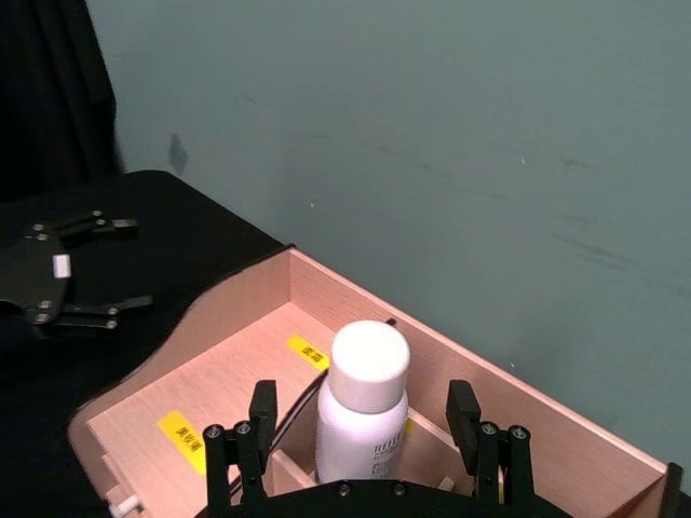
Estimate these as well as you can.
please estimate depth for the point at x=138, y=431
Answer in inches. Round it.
10 inches

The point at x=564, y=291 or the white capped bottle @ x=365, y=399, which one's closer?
the white capped bottle @ x=365, y=399

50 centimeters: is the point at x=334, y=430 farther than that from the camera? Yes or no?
no

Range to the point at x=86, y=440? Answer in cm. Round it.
27 centimeters

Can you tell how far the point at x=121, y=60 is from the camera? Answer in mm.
749 millimeters

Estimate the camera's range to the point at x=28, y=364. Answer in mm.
399 millimeters

